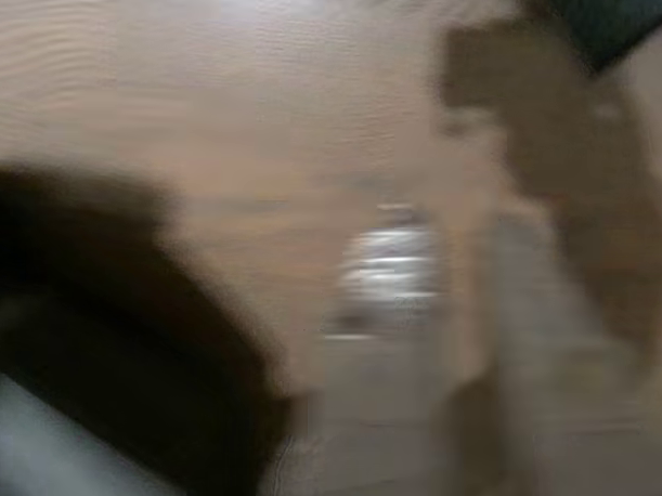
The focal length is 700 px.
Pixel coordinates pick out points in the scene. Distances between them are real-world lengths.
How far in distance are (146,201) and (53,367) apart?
8.12 inches

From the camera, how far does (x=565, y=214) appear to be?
0.60 meters

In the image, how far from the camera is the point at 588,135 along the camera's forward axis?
56.8 centimetres

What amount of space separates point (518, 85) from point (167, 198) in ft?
1.02

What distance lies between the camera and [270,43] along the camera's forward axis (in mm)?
548

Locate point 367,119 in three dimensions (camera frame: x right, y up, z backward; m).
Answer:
(0.031, 0.104, -0.573)

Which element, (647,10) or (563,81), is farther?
(563,81)

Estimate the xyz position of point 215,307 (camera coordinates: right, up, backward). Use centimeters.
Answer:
(-10.7, -5.6, -67.2)

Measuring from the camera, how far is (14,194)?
0.62 m

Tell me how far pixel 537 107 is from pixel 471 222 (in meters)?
0.12

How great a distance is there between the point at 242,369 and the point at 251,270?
0.12 metres

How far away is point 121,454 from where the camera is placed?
0.44m

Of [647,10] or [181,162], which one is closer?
[647,10]

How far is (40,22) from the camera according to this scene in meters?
0.55

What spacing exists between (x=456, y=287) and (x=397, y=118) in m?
0.17

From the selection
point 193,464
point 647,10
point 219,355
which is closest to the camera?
point 647,10

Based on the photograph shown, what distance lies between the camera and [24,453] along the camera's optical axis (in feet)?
1.37

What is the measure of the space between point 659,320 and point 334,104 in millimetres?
376

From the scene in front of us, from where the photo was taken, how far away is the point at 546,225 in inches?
24.19

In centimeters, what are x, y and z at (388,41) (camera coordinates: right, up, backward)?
(4.5, 15.8, -54.1)

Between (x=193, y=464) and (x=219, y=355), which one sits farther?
(x=219, y=355)

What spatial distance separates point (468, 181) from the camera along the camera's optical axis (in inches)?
23.46

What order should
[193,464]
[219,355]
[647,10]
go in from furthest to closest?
[219,355] → [193,464] → [647,10]
